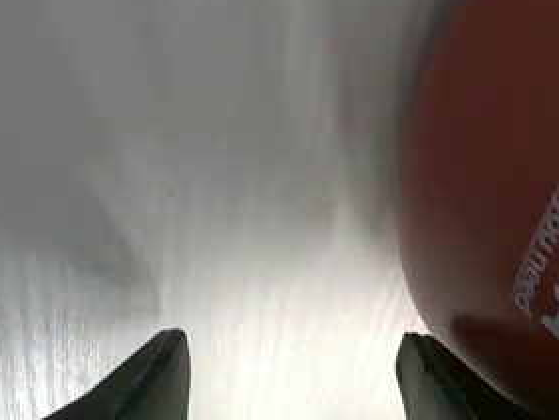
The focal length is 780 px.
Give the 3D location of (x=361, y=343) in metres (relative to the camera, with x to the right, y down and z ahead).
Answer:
(0.020, 0.033, 0.192)

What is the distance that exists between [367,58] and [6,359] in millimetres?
87

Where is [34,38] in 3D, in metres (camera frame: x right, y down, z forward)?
(-0.035, -0.025, 0.115)

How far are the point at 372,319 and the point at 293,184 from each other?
0.052 metres

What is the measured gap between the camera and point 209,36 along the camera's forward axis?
0.126 metres

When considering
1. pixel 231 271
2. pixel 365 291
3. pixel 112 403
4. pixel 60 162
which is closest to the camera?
pixel 112 403

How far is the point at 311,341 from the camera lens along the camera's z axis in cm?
18.2

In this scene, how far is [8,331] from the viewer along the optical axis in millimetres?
142

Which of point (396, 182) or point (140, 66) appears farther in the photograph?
point (396, 182)

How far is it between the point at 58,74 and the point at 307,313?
0.269 feet

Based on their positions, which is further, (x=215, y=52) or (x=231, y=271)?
(x=231, y=271)

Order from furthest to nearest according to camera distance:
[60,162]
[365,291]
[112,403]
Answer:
1. [365,291]
2. [60,162]
3. [112,403]

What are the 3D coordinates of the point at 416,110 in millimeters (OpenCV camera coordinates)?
(25, -18, 143)

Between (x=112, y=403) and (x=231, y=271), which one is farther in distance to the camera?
(x=231, y=271)

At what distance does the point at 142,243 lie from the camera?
144 mm

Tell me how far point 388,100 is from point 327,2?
26 millimetres

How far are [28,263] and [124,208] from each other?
0.063ft

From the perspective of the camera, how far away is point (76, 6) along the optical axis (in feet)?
0.376

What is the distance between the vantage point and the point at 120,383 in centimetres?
11.4

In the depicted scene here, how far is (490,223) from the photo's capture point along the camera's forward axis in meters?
0.119

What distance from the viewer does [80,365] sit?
0.508 feet

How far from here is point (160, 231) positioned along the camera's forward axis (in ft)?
0.474

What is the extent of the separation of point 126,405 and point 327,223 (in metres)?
0.070
